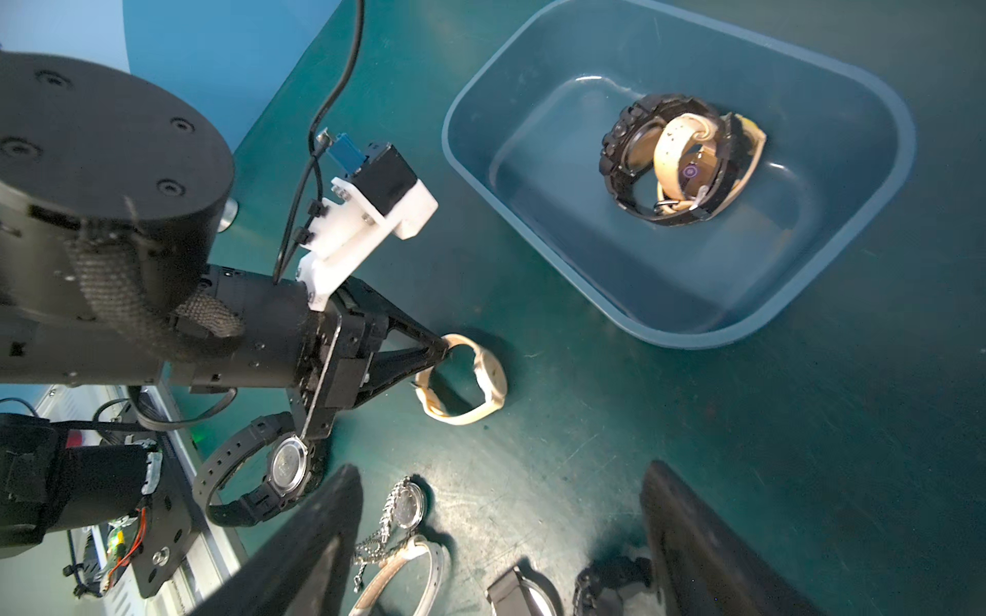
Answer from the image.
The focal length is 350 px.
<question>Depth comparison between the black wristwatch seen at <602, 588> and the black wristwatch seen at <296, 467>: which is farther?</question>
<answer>The black wristwatch seen at <296, 467>.</answer>
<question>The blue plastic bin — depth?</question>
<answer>~310 millimeters.</answer>
